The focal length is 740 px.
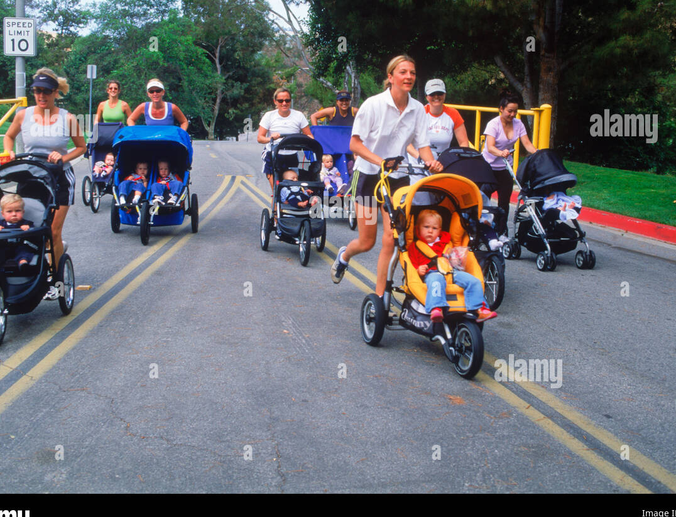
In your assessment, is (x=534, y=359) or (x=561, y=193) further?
(x=561, y=193)

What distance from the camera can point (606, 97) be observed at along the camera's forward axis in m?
23.8

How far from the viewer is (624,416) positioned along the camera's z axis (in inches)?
184

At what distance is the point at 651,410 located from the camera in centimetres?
477

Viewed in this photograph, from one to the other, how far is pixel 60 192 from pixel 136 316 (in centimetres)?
128

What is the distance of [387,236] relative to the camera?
617cm

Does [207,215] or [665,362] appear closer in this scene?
[665,362]

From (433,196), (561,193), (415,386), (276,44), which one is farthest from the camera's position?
(276,44)

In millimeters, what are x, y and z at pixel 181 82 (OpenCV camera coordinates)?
(-11984, -13453, 56028)

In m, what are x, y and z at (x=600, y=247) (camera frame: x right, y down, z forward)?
(3.88, -0.16, 10.86)

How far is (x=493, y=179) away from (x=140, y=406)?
4.43 m

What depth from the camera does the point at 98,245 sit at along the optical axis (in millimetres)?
10038

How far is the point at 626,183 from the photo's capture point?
638 inches

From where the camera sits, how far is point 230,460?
3937 mm

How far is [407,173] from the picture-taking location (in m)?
6.20

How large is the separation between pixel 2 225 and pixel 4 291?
2.14 ft

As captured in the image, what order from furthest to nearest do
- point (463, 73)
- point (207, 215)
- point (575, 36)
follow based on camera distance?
point (463, 73), point (575, 36), point (207, 215)

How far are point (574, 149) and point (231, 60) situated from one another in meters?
46.6

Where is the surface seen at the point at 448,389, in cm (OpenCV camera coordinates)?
(75, 89, 503)

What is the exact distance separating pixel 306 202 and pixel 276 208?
0.44 metres

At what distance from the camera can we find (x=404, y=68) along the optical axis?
6004mm

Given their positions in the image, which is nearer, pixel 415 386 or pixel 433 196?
pixel 415 386
